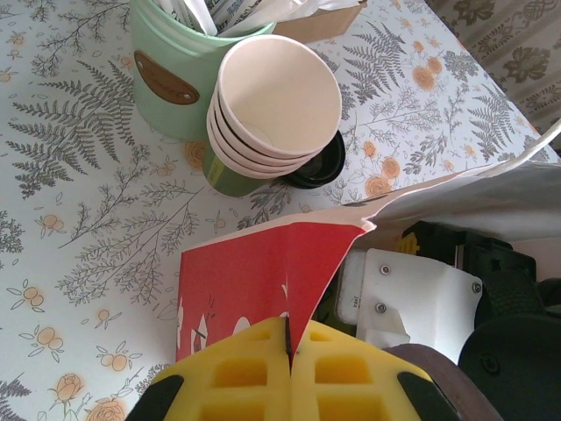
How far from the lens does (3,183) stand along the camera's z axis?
0.948 feet

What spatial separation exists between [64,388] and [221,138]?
23.6cm

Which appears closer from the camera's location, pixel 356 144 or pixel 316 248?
pixel 316 248

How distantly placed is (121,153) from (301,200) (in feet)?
0.636

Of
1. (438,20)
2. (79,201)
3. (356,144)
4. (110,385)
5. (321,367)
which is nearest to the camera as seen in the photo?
(321,367)

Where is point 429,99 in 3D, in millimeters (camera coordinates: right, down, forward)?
(222, -169, 515)

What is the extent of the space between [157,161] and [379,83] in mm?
327

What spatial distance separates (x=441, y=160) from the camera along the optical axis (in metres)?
0.492

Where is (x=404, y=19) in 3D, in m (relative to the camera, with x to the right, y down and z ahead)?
(0.193, -0.305, 0.539)

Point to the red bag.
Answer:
(255, 281)

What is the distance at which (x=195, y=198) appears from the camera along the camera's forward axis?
13.68 inches

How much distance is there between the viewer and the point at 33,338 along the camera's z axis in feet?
0.891

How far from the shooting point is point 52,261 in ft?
0.946

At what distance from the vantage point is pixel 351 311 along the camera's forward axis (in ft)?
0.589

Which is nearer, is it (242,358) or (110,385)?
(242,358)

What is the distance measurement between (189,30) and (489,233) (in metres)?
0.236

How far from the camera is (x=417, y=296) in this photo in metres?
0.177

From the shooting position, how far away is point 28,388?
263 mm
